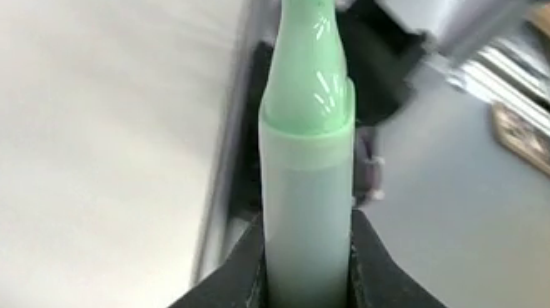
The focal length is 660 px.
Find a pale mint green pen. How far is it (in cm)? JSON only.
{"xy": [305, 158], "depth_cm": 9.6}
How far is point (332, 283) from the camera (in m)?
0.109
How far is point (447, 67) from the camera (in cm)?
84.8
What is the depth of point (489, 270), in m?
0.644
